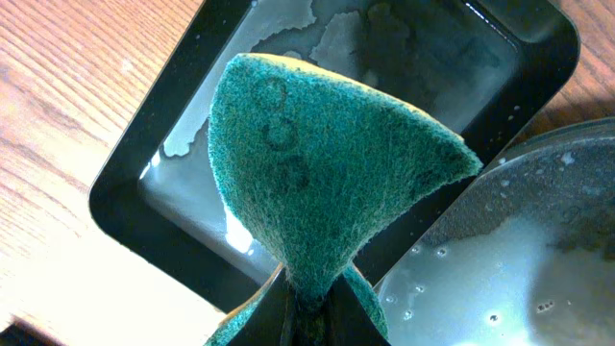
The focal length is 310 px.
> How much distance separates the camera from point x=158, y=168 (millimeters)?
233 mm.
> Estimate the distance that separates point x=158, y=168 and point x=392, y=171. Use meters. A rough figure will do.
0.21 m.
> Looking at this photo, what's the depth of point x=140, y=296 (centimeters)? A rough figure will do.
26 cm.
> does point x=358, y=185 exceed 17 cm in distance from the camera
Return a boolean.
False
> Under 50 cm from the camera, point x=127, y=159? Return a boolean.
True
